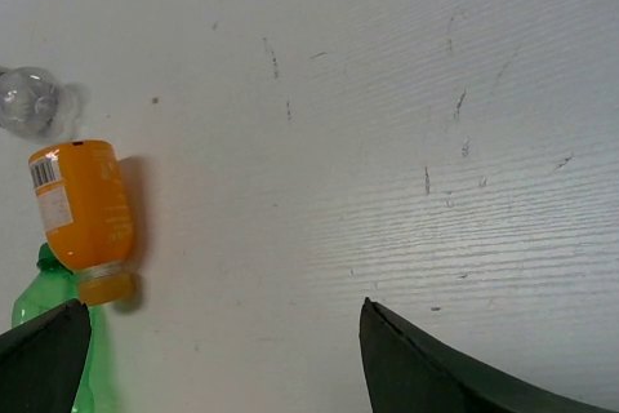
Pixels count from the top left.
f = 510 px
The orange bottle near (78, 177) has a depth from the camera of 356 mm.
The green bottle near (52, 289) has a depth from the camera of 406 mm.
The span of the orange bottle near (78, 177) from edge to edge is 62 mm.
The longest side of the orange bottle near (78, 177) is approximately 116 mm.
